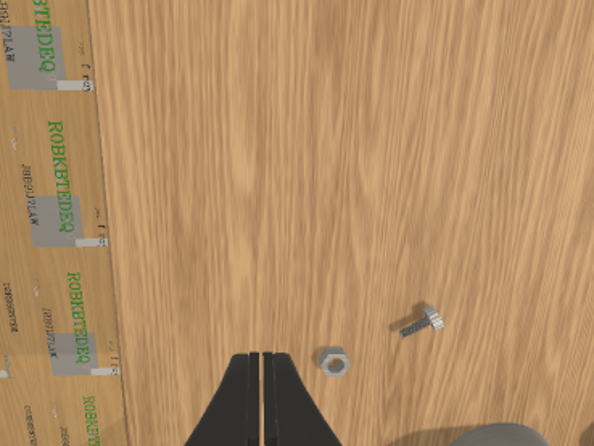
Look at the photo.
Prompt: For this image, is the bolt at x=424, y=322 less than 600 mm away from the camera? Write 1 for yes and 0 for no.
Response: 1

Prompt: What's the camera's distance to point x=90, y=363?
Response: I'd estimate 1282 mm.

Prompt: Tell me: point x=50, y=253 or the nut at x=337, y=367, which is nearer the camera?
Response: Should be the nut at x=337, y=367.

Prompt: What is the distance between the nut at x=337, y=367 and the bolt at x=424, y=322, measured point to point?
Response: Straight line: 59 mm.

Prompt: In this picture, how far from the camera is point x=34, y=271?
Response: 1191 mm.

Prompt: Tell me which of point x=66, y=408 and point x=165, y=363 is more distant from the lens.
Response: Point x=66, y=408, by depth.

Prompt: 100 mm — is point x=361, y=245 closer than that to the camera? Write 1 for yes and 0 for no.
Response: 0

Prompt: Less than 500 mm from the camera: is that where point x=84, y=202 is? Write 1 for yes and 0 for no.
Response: 0

